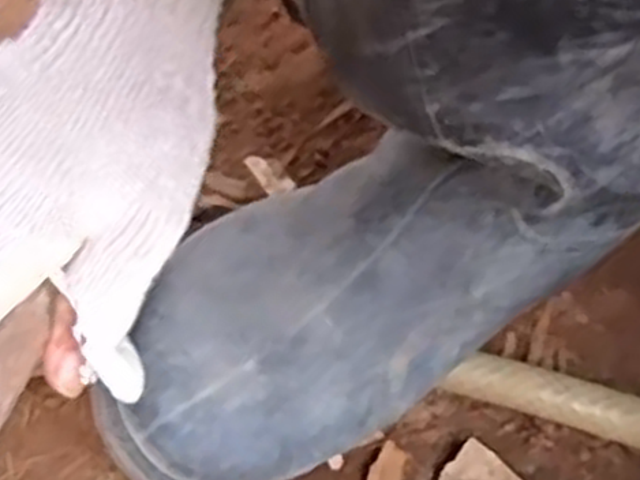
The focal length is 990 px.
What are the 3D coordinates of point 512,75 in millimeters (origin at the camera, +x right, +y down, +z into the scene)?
(52, -46, 295)

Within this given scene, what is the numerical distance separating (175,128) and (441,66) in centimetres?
8.5

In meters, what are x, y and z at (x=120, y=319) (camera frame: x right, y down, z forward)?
(-0.066, 0.027, 0.324)

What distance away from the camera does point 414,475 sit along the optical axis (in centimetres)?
40.0

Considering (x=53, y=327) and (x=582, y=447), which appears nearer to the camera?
(x=53, y=327)

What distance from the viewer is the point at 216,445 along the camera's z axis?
35.0 centimetres

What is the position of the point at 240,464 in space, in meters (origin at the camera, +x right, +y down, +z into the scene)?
(-0.028, 0.080, 0.353)

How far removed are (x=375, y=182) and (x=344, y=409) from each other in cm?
8.6

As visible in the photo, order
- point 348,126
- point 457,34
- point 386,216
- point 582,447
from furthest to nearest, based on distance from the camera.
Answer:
point 348,126, point 582,447, point 386,216, point 457,34

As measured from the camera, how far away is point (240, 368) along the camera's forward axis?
36.2cm

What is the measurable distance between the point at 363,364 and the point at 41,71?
0.505 feet

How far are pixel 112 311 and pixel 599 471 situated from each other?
0.707 feet

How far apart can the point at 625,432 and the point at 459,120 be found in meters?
0.176

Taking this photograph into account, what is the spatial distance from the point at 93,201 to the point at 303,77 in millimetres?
264

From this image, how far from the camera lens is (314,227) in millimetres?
390

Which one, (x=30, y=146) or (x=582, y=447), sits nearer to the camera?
(x=30, y=146)

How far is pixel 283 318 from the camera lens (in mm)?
371

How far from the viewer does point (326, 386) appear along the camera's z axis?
1.188 feet

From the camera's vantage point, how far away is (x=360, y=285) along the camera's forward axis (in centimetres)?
36.9

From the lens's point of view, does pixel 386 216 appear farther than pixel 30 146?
Yes

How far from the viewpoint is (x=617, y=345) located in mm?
460

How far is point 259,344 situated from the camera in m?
0.367

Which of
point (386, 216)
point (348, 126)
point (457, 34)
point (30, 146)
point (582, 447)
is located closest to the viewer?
point (457, 34)
